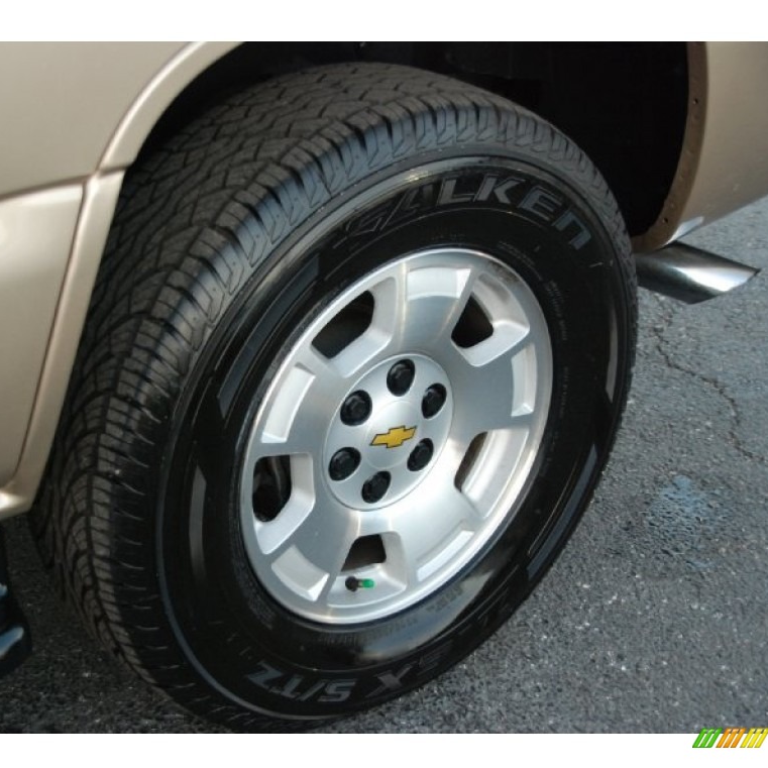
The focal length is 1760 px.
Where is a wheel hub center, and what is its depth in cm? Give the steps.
Position in the image: (387, 430)
Endpoints: (346, 505), (430, 359)
Span in the image = √((430 - 346)² + (505 - 359)²) = 168 px
Physical span ≈ 18.6 cm
Depth = focal length · physical span / span in the image = 1760 · 18.6 / 168 = 194.9 cm
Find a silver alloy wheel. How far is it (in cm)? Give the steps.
Position in the image: (396, 437)
Endpoints: (293, 611), (498, 260)
Span in the image = √((498 - 293)² + (611 - 260)²) = 406 px
Physical span ≈ 45.4 cm
Depth = focal length · physical span / span in the image = 1760 · 45.4 / 406 = 196.8 cm
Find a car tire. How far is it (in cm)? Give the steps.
Position in the image: (336, 390)
Endpoints: (177, 699), (491, 95)
Span in the image = √((491 - 177)² + (699 - 95)²) = 681 px
Physical span ≈ 72.4 cm
Depth = focal length · physical span / span in the image = 1760 · 72.4 / 681 = 187.1 cm
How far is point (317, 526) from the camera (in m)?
1.949
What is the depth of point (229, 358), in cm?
173.3
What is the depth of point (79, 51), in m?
1.566
